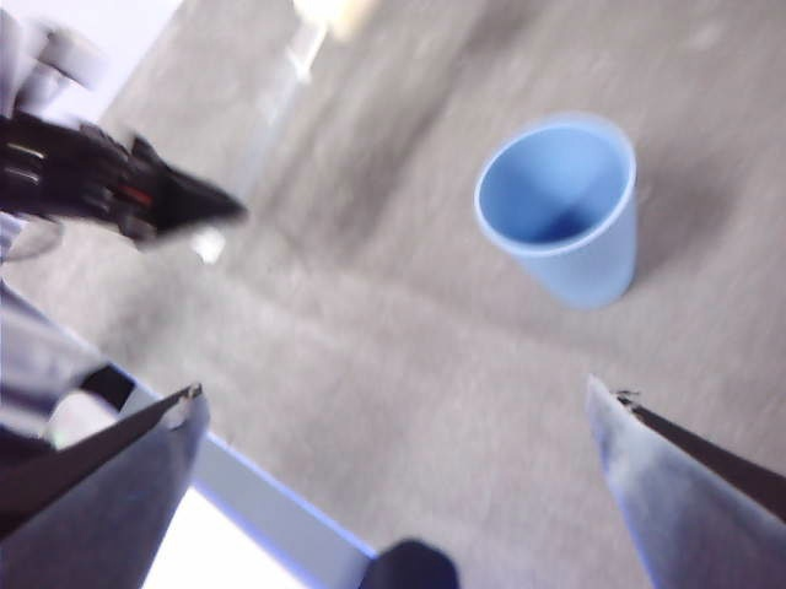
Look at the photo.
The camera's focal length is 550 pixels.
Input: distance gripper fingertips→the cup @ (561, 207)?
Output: 10.0 in
